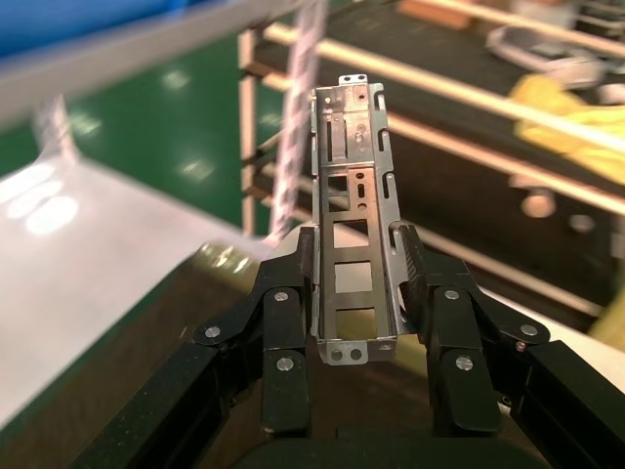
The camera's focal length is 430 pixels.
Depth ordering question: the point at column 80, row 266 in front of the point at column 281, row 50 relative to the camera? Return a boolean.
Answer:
true
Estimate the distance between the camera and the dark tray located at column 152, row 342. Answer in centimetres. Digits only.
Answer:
41.6
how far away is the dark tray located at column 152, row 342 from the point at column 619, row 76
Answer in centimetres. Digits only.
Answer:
134.0
